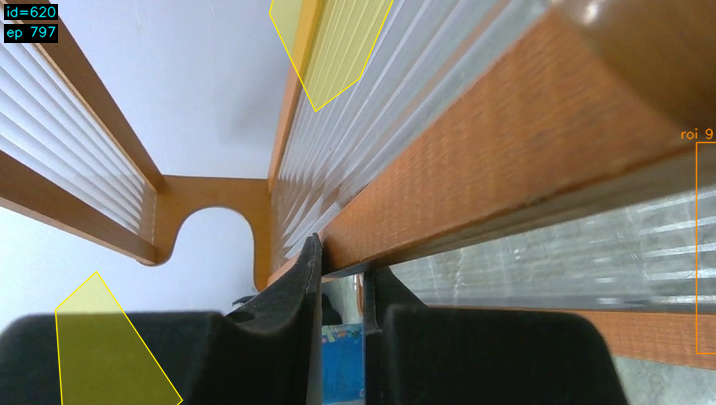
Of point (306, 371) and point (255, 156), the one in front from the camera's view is point (306, 371).
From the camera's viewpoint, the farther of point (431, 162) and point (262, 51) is point (262, 51).
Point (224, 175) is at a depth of fifty-four centimetres.
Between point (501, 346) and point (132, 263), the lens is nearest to point (501, 346).
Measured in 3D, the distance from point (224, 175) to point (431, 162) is fifty-one centimetres.
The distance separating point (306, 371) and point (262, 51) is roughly thirty-nine centimetres.
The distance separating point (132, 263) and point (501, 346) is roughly seventy-eight centimetres.
